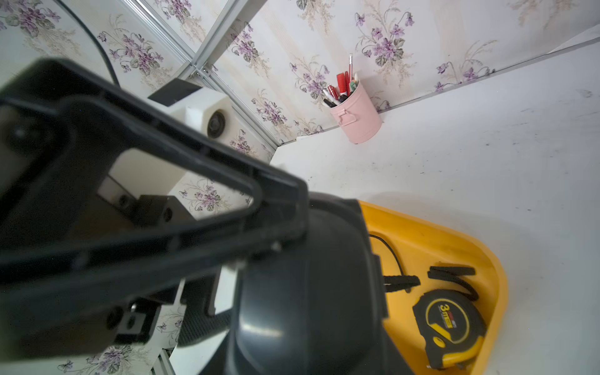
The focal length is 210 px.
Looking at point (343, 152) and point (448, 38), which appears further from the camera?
point (343, 152)

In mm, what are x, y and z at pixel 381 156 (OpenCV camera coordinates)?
(174, -61, 462)

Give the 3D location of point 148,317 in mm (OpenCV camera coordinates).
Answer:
(-85, 67, 116)

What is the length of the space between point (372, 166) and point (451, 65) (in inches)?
9.88

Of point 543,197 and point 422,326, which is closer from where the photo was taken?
point 422,326

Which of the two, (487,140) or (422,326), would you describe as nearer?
(422,326)

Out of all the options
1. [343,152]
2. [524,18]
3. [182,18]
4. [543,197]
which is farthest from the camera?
[182,18]

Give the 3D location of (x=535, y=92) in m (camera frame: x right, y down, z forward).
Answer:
(0.361, -0.135, 0.325)

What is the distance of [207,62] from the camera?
2.243 feet

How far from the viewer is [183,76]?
0.671 meters

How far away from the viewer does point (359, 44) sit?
479 mm

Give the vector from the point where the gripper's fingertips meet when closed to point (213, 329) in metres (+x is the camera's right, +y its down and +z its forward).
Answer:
(-0.051, 0.026, 0.025)

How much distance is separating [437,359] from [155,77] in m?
0.854

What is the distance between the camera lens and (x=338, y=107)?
1.527ft

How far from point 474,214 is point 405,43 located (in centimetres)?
35.1

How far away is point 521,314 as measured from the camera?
0.213m

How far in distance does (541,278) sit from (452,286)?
8.0cm

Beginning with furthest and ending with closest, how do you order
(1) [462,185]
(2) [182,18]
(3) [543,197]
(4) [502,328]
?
(2) [182,18] → (1) [462,185] → (3) [543,197] → (4) [502,328]

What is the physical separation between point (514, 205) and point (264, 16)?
1.968 ft

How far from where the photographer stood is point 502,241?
0.254 metres

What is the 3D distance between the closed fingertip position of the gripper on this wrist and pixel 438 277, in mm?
253

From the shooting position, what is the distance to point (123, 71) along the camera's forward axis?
1.921 feet

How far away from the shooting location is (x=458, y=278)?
25.6 cm

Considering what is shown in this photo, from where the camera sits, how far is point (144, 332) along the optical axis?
113mm

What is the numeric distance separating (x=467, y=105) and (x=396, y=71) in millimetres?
172

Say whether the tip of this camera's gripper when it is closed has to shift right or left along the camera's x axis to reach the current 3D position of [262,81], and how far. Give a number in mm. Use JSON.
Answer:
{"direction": "left", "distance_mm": 125}

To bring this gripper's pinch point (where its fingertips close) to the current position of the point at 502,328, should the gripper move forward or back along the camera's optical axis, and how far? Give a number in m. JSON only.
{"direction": "forward", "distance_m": 0.121}
